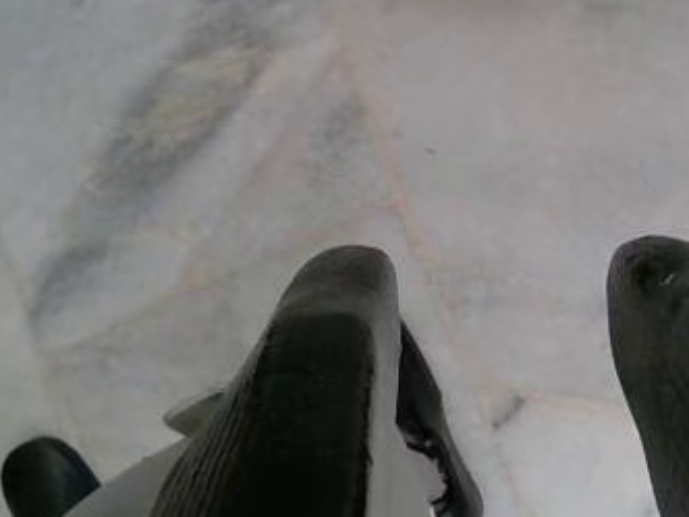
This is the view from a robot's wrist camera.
How much distance separates the camera from point [615, 36]? Roughly is fine. -> 64 cm
How much distance separates the camera from point [146, 333]? Roughly is fine. -> 69 cm
How much distance separates the camera from point [331, 407]? Roughly is fine. -> 7 cm
